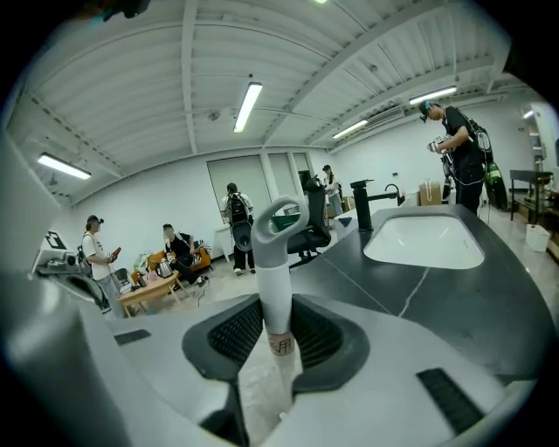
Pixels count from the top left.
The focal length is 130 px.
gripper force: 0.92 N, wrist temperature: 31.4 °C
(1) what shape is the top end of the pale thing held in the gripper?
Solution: it curves round into a hook or open loop.
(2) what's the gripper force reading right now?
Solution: 0.92 N
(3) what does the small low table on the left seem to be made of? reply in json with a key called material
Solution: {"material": "wood"}
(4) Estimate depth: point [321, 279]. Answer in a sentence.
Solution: In camera coordinates, point [321, 279] has a depth of 0.25 metres.
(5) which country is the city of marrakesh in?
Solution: marrakesh is in morocco.
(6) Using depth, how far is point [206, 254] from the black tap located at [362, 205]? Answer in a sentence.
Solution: A straight line from point [206, 254] to the black tap located at [362, 205] would be 2.79 metres long.
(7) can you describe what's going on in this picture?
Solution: it's a wide fisheye view of a bright white room with several people standing or sitting around, some wearing backpacks. up close, a gripper is holding a pale, curved object next to a dark countertop with a white basin set into it. there's also an office chair, a small wooden table and strip lights on the ceiling.
